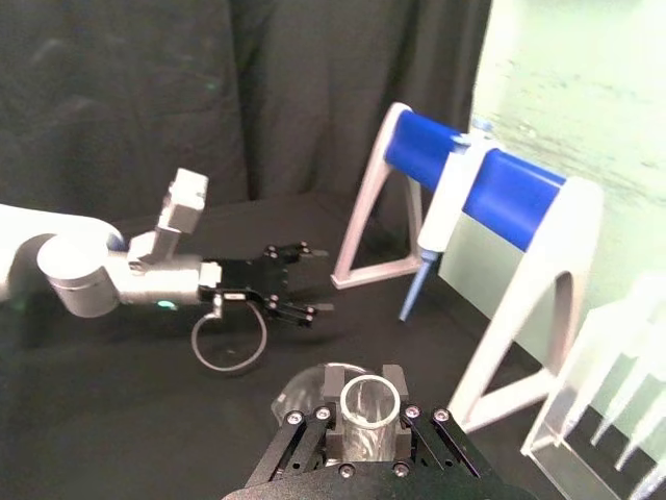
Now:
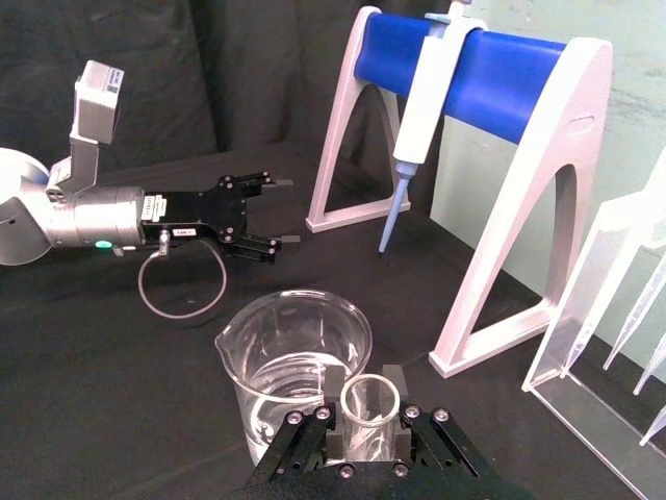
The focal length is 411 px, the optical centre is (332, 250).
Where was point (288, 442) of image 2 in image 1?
on the gripper
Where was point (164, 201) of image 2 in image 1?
[219, 268]
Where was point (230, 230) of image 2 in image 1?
[275, 298]
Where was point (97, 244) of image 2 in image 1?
[159, 303]
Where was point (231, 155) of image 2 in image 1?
[263, 205]
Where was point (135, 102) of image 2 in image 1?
[181, 157]
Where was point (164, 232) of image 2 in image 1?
[218, 296]
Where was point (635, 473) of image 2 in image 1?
out of view
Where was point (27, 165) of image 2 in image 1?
[109, 234]
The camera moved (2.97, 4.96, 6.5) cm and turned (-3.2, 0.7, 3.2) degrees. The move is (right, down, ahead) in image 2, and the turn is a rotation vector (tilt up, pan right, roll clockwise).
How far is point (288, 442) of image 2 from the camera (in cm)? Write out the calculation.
In image 1: it moves with the camera, so can't triangulate
Estimated depth ≈ 12.5 cm
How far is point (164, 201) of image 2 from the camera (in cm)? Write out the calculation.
In image 1: (219, 268)
Lens distortion: small
Without the rotation = (219, 268) rotated by (3.2, -0.7, -3.2) degrees = (214, 251)
Parallax in x = 214 - 164 = 50 px
Pixels from centre = 214 - 332 = -118 px
Depth = (focal length · move right - pixels from centre · move ahead) / parallax = (411 · 2.97 - (-118) · 6.5) / 50 = (1220.67 - (-767)) / 50 = 1987.67 / 50 = 39.8 cm
